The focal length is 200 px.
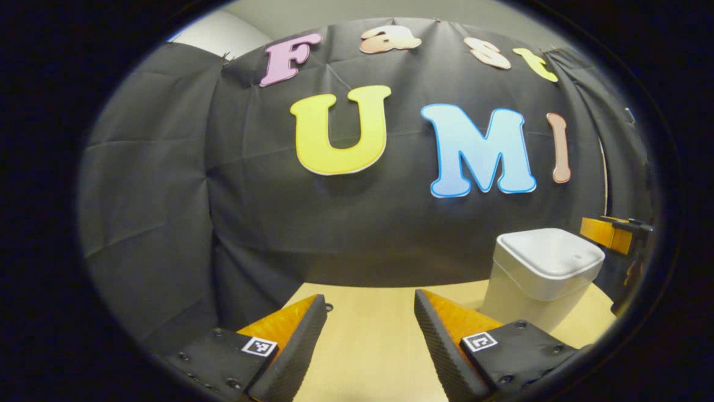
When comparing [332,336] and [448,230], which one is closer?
[332,336]

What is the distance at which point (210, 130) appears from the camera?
0.767 meters

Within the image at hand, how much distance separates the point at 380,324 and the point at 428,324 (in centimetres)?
50.6

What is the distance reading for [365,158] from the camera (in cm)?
62.2

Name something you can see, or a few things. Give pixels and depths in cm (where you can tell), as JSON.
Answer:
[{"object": "white plastic desktop garbage bin", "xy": [540, 277]}, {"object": "black cloth booth wall", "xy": [158, 186]}, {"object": "light wooden worktop", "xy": [372, 344], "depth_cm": 38.7}]

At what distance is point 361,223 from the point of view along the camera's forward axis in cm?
65.2

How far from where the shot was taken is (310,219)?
686mm

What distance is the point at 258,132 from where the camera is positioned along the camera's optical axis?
709 millimetres

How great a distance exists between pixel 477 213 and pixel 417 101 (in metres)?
0.487

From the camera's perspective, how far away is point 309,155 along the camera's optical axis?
65.9cm

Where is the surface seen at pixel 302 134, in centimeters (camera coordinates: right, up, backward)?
(-20.1, 27.8, -66.1)

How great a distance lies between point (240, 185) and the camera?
0.739m

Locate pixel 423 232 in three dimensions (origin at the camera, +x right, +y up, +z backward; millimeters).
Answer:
(222, -117, -614)

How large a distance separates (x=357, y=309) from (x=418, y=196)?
0.475 meters

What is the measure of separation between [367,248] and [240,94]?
40.65 inches

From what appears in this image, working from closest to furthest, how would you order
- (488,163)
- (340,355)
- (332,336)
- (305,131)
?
(340,355), (332,336), (488,163), (305,131)

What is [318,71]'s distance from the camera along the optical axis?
0.648 meters

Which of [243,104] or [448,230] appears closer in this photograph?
[448,230]
